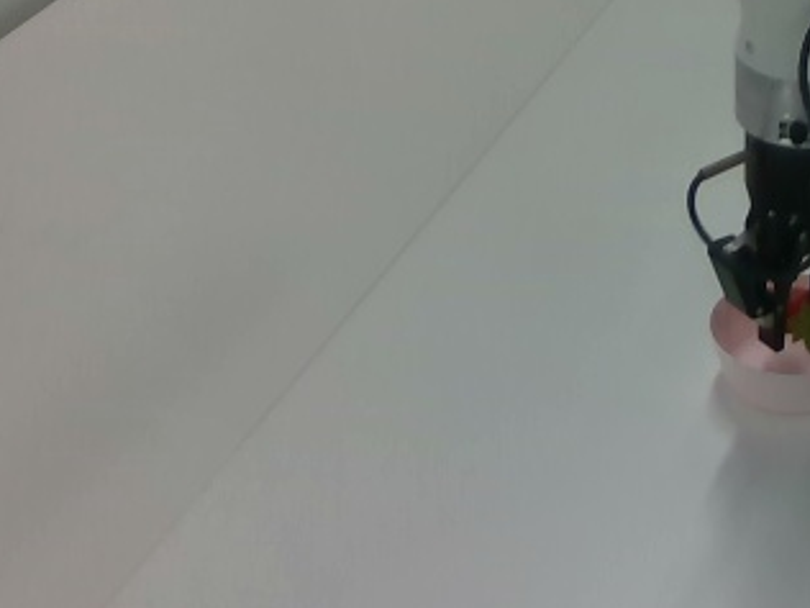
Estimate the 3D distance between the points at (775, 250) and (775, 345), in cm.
8.4
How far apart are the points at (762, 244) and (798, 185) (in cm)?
5.5
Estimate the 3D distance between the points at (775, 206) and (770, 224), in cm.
1.7
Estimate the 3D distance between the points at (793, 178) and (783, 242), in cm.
6.0
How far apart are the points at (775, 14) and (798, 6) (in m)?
0.016
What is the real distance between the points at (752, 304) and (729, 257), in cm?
4.4
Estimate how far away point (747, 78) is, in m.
0.932
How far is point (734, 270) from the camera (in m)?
0.993
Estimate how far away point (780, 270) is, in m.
1.033
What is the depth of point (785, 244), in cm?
101.2
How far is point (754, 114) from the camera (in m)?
0.941
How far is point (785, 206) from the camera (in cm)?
97.7
